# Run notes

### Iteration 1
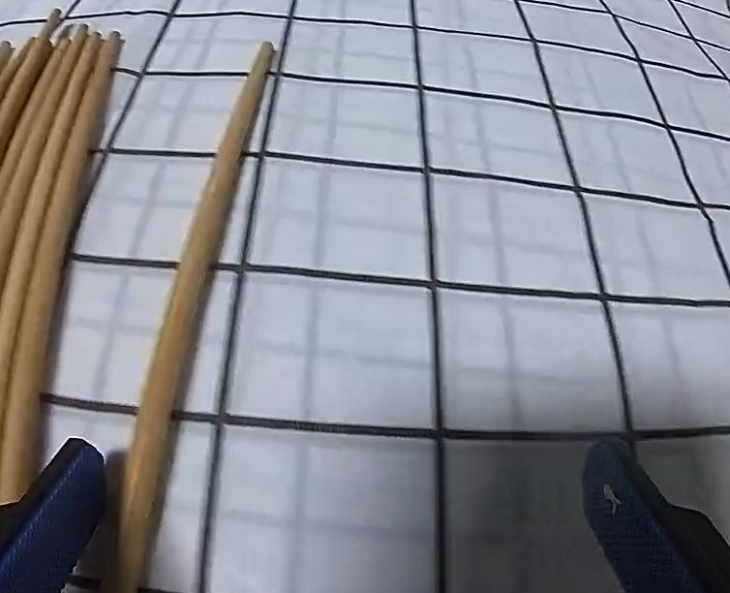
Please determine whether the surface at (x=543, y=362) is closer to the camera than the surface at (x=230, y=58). Yes.

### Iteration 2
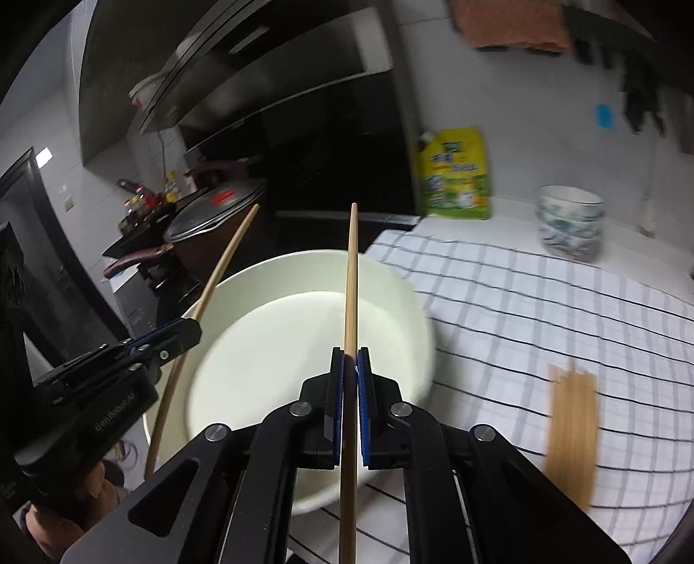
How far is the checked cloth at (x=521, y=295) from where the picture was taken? From where the picture was taken, the checked cloth at (x=521, y=295) is about 11.4 in away.
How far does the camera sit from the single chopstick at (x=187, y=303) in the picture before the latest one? From where the picture was taken, the single chopstick at (x=187, y=303) in the picture before the latest one is about 5.3 in away.
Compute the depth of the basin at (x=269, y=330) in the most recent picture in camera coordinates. The distance from the camera to the basin at (x=269, y=330) in the most recent picture is 12.4 in.
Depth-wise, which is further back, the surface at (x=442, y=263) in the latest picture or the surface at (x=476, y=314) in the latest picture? Of the surface at (x=442, y=263) in the latest picture and the surface at (x=476, y=314) in the latest picture, the more distant from the viewpoint is the surface at (x=442, y=263) in the latest picture.
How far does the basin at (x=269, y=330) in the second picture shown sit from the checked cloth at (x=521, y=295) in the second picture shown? The 3D distance between the checked cloth at (x=521, y=295) in the second picture shown and the basin at (x=269, y=330) in the second picture shown comes to 12.6 in.
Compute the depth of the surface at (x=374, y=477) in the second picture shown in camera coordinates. The estimated depth of the surface at (x=374, y=477) in the second picture shown from the camera is 7.3 in.
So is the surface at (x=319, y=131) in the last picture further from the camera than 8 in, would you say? Yes.
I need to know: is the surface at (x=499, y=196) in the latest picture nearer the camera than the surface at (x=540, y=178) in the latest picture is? No.
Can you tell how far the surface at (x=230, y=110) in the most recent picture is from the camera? The surface at (x=230, y=110) in the most recent picture has a depth from the camera of 21.2 in.
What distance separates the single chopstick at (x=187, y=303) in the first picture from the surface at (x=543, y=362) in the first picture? Taking depth into account, the single chopstick at (x=187, y=303) in the first picture and the surface at (x=543, y=362) in the first picture are 3.4 in apart.
